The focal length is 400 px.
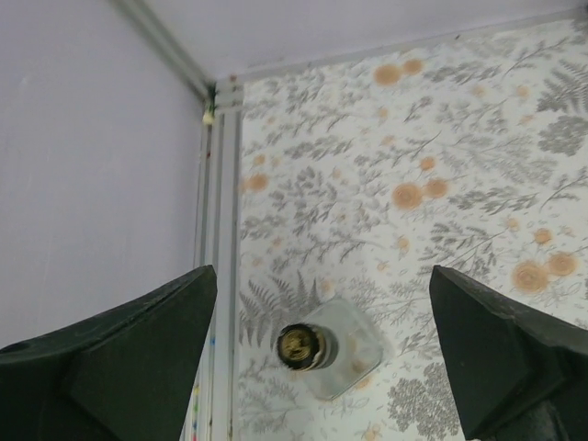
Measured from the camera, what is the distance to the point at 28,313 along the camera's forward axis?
379 millimetres

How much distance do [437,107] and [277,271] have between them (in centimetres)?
32.9

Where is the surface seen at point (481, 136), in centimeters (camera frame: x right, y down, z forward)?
(25.9, -11.6, 52.3)

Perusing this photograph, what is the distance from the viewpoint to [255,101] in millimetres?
660

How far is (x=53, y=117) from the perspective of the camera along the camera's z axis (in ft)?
1.407

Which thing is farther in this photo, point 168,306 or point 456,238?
point 456,238

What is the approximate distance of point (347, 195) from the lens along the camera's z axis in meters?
0.557

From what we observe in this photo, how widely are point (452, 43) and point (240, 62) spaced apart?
34.2 centimetres

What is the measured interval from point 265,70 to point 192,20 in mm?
135

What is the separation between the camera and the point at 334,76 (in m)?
0.628

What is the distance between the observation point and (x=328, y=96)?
620 mm

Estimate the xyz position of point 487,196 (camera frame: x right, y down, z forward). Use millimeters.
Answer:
(253, -32, 497)

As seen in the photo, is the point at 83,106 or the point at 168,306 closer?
the point at 168,306

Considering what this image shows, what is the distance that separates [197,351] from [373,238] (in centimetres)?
41.7

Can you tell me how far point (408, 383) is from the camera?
0.459m

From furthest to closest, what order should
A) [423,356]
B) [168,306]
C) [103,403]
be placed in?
1. [423,356]
2. [168,306]
3. [103,403]

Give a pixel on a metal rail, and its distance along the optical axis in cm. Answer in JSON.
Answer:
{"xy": [225, 184], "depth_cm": 63.1}

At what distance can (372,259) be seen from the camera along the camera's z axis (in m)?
0.518
